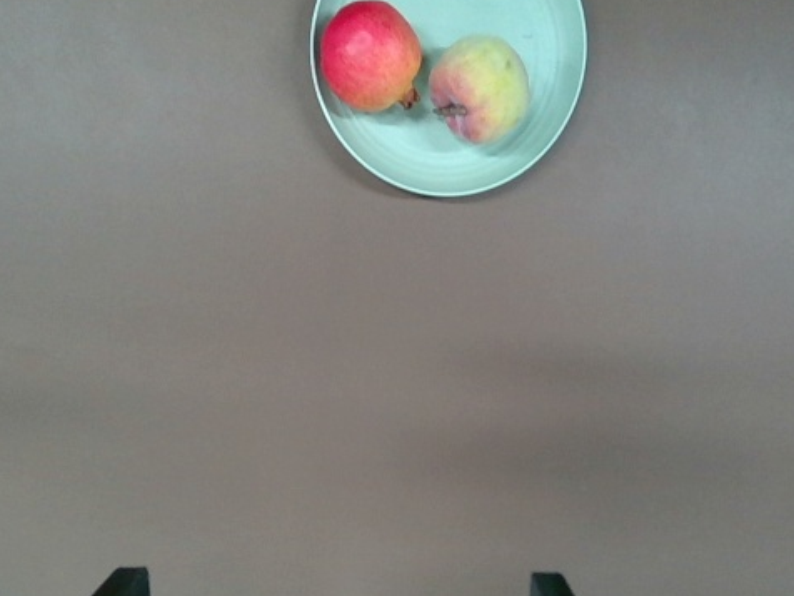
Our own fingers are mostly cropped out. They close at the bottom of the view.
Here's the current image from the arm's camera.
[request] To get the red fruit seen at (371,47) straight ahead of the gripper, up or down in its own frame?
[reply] Up.
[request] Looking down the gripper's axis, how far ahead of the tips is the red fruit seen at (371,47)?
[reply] 33.2 cm.
